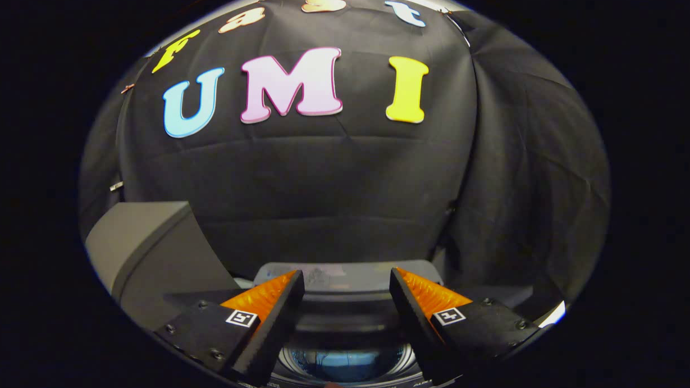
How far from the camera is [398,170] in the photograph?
0.67 meters

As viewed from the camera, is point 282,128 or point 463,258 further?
point 463,258

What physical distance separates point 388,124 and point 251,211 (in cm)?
63.1

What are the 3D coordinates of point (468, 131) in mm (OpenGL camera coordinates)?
(533, 321, -623)

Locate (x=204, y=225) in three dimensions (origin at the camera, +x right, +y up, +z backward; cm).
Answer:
(-64.9, -15.6, -65.1)

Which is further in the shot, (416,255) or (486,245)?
(416,255)

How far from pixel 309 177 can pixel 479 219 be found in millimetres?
715

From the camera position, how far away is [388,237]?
78.8cm

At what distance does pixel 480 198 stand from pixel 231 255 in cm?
118.5

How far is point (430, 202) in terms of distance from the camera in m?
0.74

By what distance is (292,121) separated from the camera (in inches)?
21.71

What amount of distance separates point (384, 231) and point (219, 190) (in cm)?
72.1

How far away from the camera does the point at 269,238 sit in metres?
0.71

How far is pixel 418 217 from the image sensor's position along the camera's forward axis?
0.77 m

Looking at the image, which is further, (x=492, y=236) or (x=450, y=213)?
(x=450, y=213)

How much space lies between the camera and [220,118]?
500 millimetres

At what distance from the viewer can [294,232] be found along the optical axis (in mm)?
716

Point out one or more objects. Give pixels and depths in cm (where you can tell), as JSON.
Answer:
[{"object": "cloth wall", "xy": [343, 182], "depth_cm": 65.9}, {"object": "washer", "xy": [347, 283]}, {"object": "raised lid", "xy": [144, 247]}]
